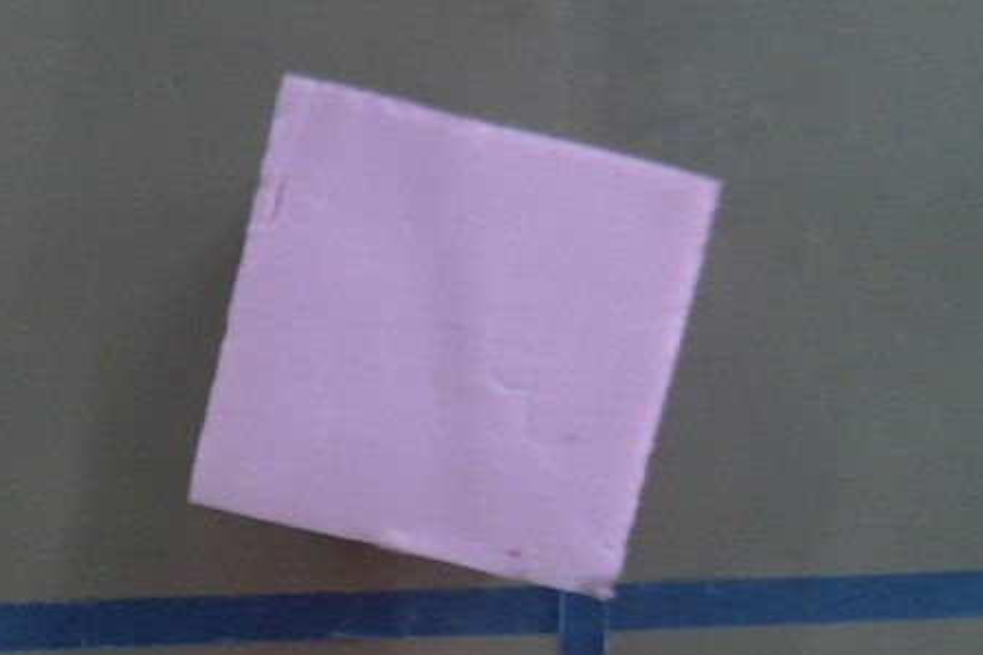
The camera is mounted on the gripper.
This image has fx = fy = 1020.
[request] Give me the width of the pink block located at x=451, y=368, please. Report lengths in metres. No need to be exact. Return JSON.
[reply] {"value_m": 0.06}
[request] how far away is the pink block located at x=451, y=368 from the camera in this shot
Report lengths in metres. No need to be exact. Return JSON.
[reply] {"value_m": 0.14}
